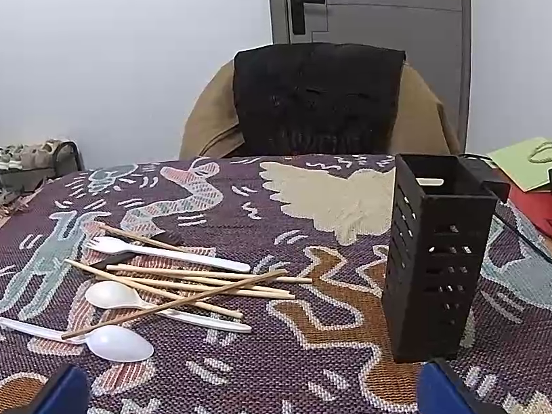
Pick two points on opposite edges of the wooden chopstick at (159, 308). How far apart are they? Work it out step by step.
True span: about 18.8 cm
Endpoints: (62, 337), (282, 272)
Span in pixels = sqrt((282 - 62)^2 + (337 - 272)^2) = 229 px
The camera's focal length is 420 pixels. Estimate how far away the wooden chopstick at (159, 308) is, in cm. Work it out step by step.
Distance from the camera = focal length * true span / span in pixels = 420 * 18.8 / 229 = 34.5 cm
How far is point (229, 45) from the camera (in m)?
1.64
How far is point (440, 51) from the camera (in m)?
1.55
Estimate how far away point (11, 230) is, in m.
0.49
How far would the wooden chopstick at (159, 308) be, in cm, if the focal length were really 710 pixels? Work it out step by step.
Distance from the camera = focal length * true span / span in pixels = 710 * 18.8 / 229 = 58.3 cm
